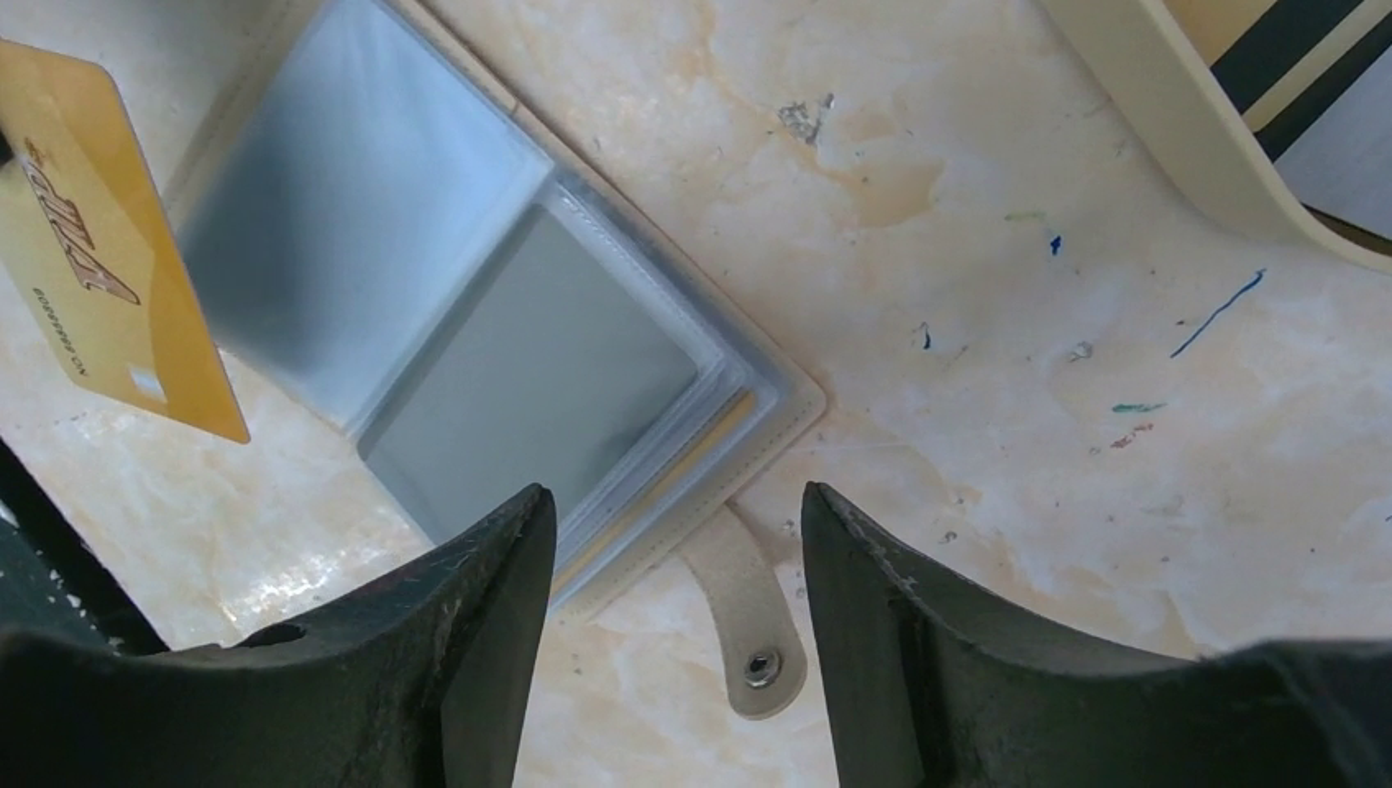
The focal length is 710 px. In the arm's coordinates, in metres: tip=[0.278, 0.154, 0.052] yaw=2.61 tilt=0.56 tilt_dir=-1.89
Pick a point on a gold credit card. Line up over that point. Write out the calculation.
Gold credit card: pixel (89, 253)
Spot straight below the gripper: (688, 464)
Gap right in the picture ~ -0.119 m
Gap up in the picture ~ 0.048 m
Picture right, in the arm's axes = (cos(yaw), sin(yaw)) = (cos(2.61), sin(2.61)) = (-0.862, 0.507)
Picture up, in the arm's axes = (-sin(yaw), cos(yaw)) = (-0.507, -0.862)
Move = gap right * picture right + gap up * picture up = -0.119 * (-0.862, 0.507) + 0.048 * (-0.507, -0.862) = (0.078, -0.102) m
Goal = tip + move = (0.278, 0.154) + (0.078, -0.102) = (0.356, 0.052) m
Length of the move = sqrt(0.078**2 + (-0.102)**2) = 0.128 m
Lined up already (within 0.02 m)? 0.128 >= 0.02, so no
